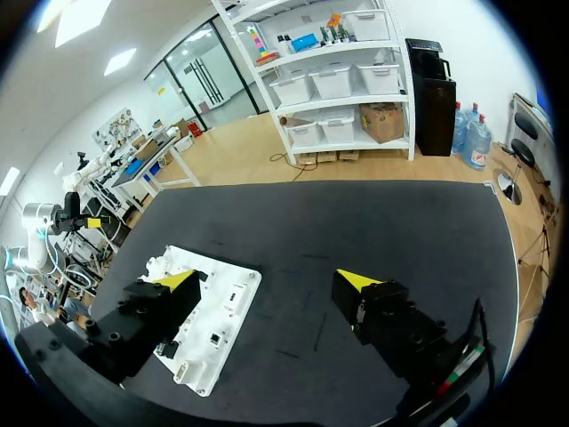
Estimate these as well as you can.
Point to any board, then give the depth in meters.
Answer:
(233,286), 0.28 m
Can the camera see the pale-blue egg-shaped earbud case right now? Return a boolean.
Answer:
False
